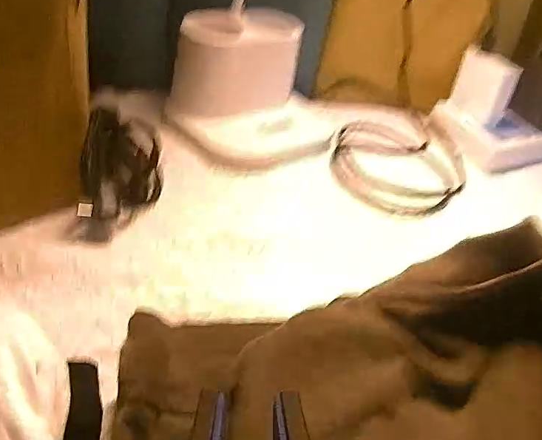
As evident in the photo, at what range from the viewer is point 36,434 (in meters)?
0.107

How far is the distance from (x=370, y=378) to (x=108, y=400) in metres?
0.097

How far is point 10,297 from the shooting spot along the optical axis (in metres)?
0.176

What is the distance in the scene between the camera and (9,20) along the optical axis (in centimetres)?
14.6

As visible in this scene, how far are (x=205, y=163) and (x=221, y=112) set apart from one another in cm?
4.1

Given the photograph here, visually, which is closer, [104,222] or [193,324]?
[193,324]

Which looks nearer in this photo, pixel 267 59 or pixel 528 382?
pixel 528 382

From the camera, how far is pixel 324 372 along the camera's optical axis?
14.7 centimetres

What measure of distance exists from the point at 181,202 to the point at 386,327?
5.23 inches

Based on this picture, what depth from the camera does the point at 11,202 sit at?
0.648ft

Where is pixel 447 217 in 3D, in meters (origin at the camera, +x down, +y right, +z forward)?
(-0.005, 0.116, 0.284)

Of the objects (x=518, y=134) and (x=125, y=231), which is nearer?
(x=125, y=231)

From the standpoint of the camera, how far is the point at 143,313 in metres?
0.171

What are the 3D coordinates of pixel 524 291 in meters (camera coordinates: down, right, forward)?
(0.024, 0.098, 0.155)

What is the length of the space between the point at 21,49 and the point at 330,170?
0.201 meters

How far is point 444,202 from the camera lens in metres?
0.294

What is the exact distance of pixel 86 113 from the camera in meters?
0.202

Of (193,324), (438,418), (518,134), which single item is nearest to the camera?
(438,418)

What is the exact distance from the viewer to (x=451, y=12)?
1.040ft

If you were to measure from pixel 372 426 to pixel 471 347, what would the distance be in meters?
0.058

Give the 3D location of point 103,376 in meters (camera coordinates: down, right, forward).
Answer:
(0.059, -0.065, 0.160)

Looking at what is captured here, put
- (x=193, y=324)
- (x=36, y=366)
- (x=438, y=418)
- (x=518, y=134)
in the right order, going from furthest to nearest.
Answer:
(x=518, y=134) > (x=193, y=324) > (x=438, y=418) > (x=36, y=366)

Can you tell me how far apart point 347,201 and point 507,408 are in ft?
0.512
